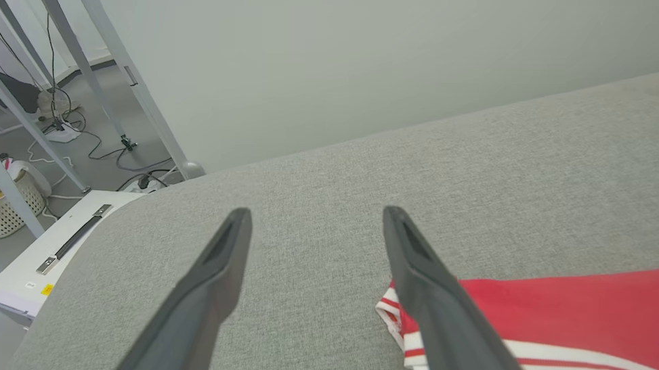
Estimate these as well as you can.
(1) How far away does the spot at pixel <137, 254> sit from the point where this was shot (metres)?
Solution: 0.308
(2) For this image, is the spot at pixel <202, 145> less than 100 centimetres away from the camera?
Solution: Yes.
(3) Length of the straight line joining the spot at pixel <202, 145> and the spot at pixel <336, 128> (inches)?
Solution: 10.0
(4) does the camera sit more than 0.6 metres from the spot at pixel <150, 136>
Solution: Yes.
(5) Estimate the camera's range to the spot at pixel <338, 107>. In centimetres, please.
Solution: 56.9
